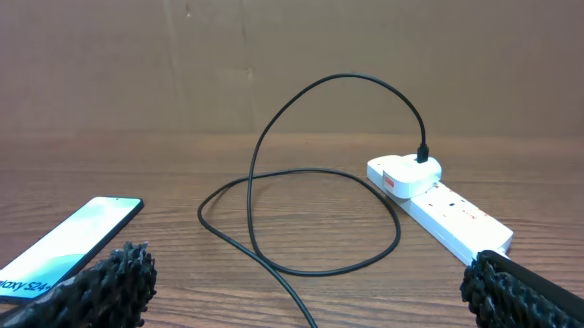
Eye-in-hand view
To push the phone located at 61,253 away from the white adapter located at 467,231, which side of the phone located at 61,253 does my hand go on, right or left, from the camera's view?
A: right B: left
A
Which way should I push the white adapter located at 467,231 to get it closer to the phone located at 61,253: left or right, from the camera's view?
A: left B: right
A
